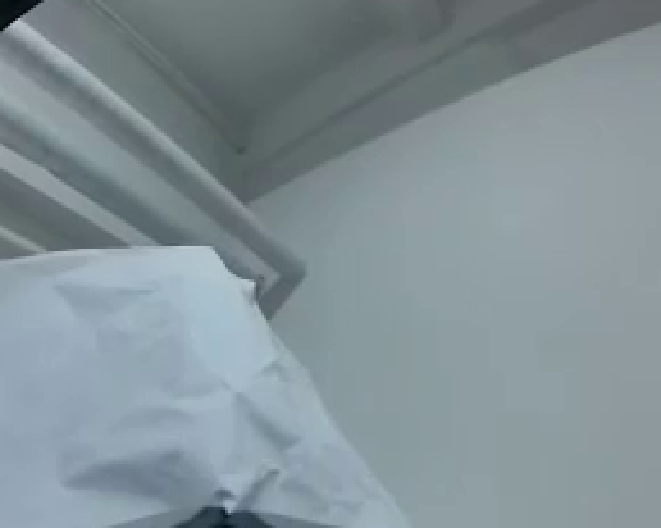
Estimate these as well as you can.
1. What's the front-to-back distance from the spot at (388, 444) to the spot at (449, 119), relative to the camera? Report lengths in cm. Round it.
roughly 47 cm
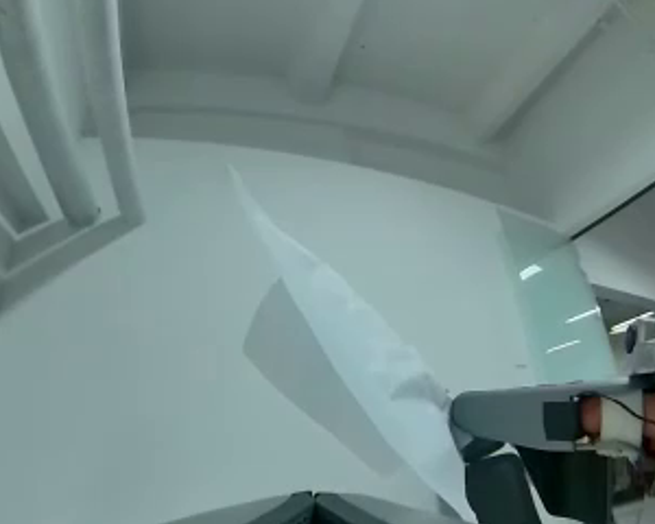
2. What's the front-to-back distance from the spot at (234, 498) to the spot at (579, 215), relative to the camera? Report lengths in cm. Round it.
roughly 138 cm
